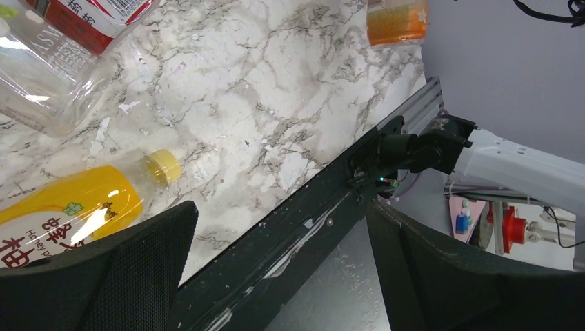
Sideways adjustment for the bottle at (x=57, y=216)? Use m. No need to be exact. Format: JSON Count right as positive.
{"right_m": -0.14}
